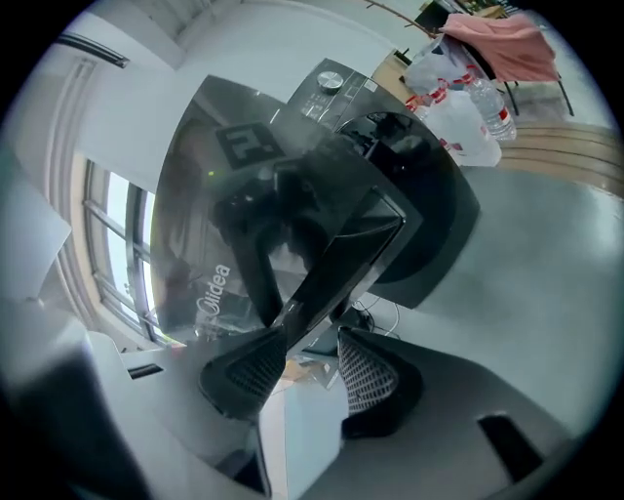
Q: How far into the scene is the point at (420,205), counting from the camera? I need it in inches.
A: The range from the camera to the point at (420,205) is 19.5in.
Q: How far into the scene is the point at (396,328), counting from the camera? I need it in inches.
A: The range from the camera to the point at (396,328) is 24.9in.
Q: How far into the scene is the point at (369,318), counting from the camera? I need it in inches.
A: The range from the camera to the point at (369,318) is 32.4in.
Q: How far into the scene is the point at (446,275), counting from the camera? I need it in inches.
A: The range from the camera to the point at (446,275) is 20.0in.
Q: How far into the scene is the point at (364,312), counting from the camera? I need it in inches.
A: The range from the camera to the point at (364,312) is 34.7in.
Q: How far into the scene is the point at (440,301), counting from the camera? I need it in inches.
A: The range from the camera to the point at (440,301) is 19.5in.
